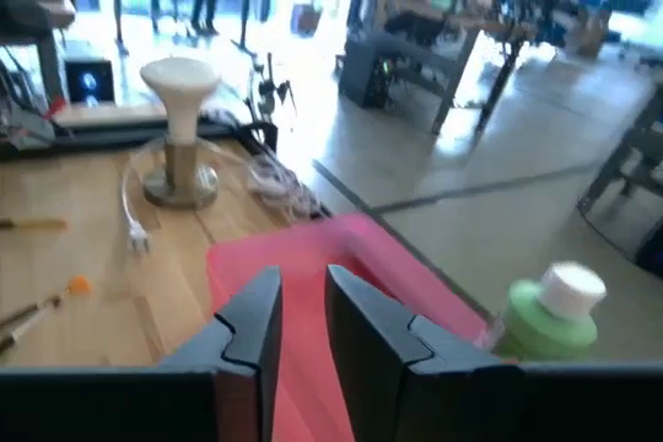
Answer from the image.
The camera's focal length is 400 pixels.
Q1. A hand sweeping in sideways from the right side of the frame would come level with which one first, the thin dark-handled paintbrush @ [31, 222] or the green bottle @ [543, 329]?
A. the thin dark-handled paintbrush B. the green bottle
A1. B

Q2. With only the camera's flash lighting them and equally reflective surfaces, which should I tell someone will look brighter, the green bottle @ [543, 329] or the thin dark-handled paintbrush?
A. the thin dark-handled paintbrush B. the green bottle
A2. B

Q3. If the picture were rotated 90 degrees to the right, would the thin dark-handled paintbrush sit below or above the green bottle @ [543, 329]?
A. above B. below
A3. A

